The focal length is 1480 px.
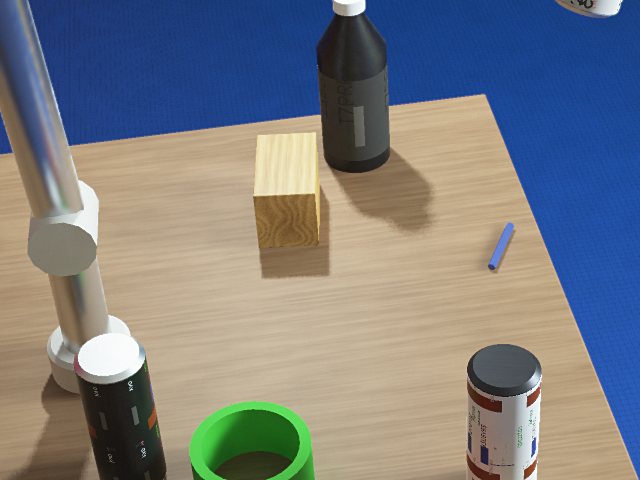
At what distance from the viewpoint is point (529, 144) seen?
2547mm

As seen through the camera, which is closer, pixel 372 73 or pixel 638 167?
pixel 372 73

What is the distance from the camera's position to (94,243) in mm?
1151

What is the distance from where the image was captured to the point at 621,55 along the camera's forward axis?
9.010 feet

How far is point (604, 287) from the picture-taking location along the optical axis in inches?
88.56

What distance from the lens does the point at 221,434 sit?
1161 mm

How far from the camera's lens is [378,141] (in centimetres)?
145.3

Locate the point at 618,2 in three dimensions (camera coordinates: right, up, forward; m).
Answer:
(0.215, 0.171, 1.062)

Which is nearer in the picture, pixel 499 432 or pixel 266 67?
pixel 499 432

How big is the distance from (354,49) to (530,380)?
0.456 metres

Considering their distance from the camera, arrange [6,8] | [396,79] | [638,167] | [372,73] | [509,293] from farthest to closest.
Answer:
1. [396,79]
2. [638,167]
3. [372,73]
4. [509,293]
5. [6,8]

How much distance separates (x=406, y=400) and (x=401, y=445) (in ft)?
0.165

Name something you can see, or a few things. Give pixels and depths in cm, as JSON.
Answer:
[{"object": "block", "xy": [286, 190], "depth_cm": 135.1}, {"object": "can", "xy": [120, 408], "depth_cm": 108.9}]

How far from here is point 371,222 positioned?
4.612ft

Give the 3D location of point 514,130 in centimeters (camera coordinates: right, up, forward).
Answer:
(34.0, 19.1, 258.1)

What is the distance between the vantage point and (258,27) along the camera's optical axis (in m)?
2.902

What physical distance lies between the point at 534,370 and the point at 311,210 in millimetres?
367

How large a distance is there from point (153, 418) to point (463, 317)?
31.3cm
